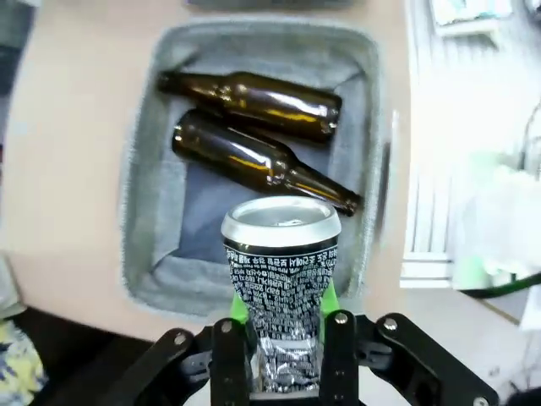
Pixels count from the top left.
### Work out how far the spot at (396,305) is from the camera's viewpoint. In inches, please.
About 13.2 inches.

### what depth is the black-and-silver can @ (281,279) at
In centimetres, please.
About 11.0 centimetres.

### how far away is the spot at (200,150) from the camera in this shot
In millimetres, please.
About 300 millimetres.

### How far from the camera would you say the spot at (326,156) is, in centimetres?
About 32.7 centimetres.

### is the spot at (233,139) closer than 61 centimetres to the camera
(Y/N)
Y.

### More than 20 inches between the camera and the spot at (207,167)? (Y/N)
N.

